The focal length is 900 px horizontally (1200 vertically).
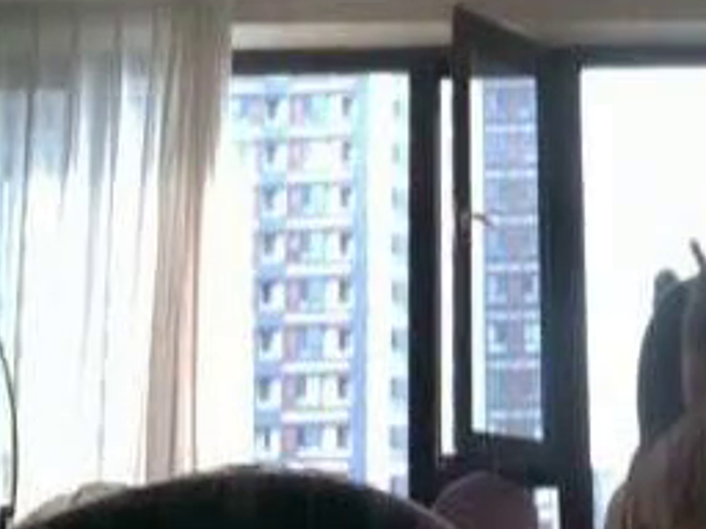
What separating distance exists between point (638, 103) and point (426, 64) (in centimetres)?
92.9

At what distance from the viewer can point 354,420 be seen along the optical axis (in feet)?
11.86

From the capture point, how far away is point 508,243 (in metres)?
3.71

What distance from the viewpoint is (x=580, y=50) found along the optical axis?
3.90 metres

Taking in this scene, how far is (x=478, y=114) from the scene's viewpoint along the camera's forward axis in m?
3.69

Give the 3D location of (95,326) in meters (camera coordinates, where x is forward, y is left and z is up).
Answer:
(3.641, 0.977, -0.192)

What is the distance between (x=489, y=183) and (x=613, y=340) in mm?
705

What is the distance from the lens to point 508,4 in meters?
3.75

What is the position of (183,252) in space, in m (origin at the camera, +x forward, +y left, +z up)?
(3.645, 0.642, 0.025)

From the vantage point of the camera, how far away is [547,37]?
3.87 meters

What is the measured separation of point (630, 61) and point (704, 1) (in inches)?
14.34

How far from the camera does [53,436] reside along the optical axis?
354.1 cm

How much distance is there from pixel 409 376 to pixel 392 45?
1.08m

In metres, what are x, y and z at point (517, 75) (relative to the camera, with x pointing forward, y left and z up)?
(3.848, -0.706, 0.598)

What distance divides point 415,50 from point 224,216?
0.97m

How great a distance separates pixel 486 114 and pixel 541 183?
0.32 m

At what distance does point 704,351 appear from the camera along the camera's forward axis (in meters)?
1.40

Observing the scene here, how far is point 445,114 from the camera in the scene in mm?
3899
